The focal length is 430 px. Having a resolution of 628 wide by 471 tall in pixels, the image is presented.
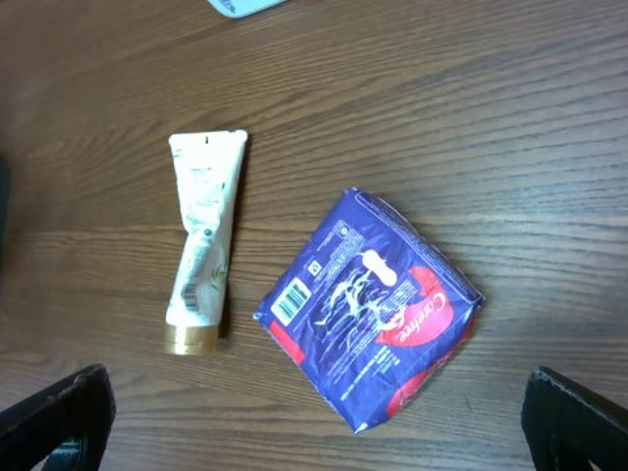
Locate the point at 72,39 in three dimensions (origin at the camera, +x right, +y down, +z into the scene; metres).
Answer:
(-0.331, -0.268, 0.575)

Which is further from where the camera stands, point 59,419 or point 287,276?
point 287,276

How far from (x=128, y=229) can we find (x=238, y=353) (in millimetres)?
206

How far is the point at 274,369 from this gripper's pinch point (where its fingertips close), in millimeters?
306

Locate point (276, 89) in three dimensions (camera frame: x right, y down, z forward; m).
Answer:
(-0.036, -0.140, 0.406)

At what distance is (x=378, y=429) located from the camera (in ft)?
1.10

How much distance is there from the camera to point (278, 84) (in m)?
0.41

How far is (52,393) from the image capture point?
77 mm

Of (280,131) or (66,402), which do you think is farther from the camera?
(280,131)

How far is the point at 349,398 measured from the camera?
28.5cm

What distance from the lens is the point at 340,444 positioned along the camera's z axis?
35.1cm

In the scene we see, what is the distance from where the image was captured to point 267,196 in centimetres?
40.2

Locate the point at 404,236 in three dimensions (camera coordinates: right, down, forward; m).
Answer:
(0.060, 0.000, 0.282)

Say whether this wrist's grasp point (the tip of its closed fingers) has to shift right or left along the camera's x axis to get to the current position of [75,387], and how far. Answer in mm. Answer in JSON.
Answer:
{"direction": "left", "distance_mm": 46}

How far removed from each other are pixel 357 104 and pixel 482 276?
0.18m

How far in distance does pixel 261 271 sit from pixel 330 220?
0.12 meters

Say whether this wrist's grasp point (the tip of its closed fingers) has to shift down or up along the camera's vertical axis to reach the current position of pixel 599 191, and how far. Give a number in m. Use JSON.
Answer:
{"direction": "up", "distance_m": 0.063}

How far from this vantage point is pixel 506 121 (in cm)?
30.7

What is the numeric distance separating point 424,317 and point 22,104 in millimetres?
663

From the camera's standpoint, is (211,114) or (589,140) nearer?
(589,140)

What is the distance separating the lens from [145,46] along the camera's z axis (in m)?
0.50

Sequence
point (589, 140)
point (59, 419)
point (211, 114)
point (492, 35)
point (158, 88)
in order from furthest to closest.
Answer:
point (158, 88), point (211, 114), point (492, 35), point (589, 140), point (59, 419)

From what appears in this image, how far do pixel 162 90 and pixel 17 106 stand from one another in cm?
31.2

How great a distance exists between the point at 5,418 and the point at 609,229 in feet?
1.04

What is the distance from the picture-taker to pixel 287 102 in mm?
400

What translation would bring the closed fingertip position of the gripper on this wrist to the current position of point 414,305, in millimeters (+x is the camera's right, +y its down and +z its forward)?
(64, 10, 175)

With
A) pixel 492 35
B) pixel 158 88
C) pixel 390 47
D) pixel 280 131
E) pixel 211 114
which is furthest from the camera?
pixel 158 88
